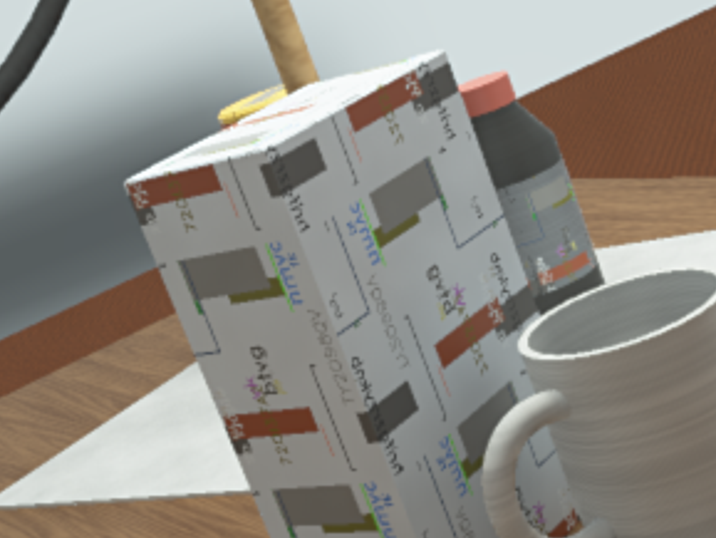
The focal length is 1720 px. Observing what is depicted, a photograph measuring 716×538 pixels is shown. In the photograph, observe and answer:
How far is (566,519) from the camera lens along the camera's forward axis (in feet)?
1.941

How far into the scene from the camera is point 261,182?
50.9 cm

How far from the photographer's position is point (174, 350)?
106.6cm

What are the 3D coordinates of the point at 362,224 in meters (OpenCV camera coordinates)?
(0.002, -0.014, 0.532)

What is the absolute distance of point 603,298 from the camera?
0.571m

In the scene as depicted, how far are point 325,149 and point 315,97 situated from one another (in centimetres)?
5.3

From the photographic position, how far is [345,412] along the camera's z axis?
528mm

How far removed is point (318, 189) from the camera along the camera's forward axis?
51.9 centimetres

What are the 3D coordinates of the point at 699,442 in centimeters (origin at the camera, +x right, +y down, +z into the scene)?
(10.3, 5.2, 51.3)

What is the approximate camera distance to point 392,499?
531 mm

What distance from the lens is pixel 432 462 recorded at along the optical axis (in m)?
0.542

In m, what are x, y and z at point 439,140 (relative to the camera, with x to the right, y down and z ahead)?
(0.027, -0.042, 0.566)

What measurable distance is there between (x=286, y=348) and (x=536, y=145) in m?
0.313

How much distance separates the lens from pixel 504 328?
579 mm
